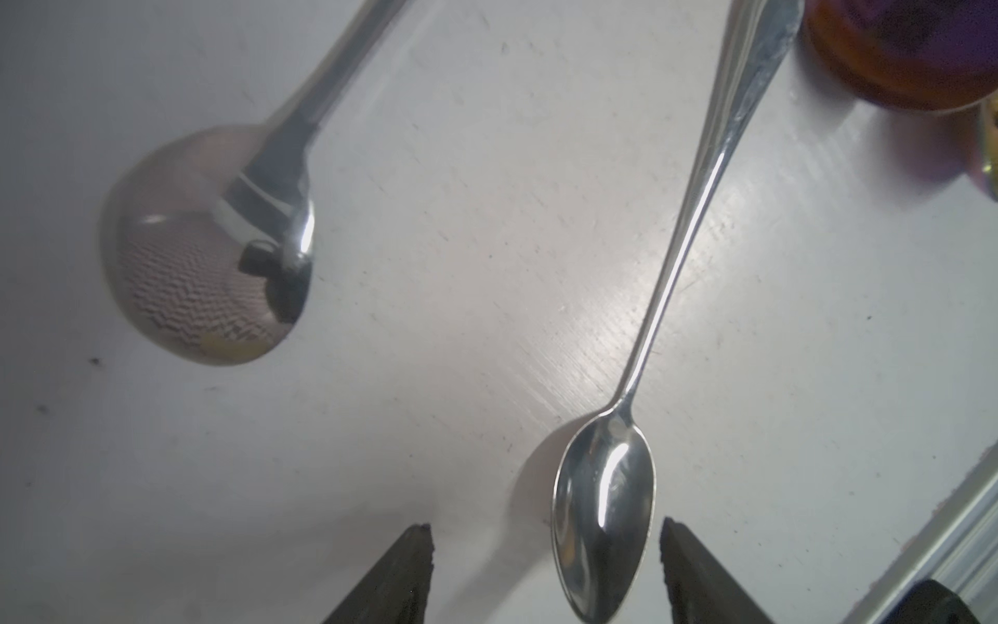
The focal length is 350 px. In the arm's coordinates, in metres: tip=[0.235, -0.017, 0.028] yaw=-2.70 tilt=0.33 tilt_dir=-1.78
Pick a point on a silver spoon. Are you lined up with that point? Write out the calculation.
Silver spoon: pixel (604, 482)
Going straight down, the gripper lands at: (519, 493)
Gap right in the image ≈ 0.026 m
Gap up in the image ≈ 0.005 m
Image right, in the arm's axes = (cos(yaw), sin(yaw)) = (cos(-2.70), sin(-2.70)) = (-0.904, -0.427)
Image up, in the arm's axes = (-sin(yaw), cos(yaw)) = (0.427, -0.904)
Move = gap right × image right + gap up × image up = 0.026 × (-0.904, -0.427) + 0.005 × (0.427, -0.904) = (-0.021, -0.016) m
Goal = tip + move = (0.235, -0.017) + (-0.021, -0.016) = (0.214, -0.033) m
Length of the move = √((-0.021)² + (-0.016)²) = 0.026 m
Lined up (within 0.02 m)? 0.026 ≥ 0.02, so no
